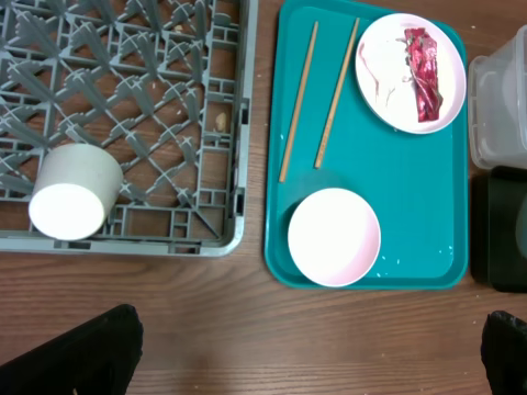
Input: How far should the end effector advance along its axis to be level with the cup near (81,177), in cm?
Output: approx. 22.3 centimetres
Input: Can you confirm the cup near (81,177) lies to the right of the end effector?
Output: no
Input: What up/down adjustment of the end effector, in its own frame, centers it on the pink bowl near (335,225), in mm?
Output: down by 164 millimetres
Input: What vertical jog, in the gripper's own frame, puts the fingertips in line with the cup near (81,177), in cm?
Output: down by 5.1 centimetres
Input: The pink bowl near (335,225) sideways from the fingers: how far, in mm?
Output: right by 29 millimetres
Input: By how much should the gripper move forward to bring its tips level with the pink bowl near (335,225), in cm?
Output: approx. 33.1 centimetres
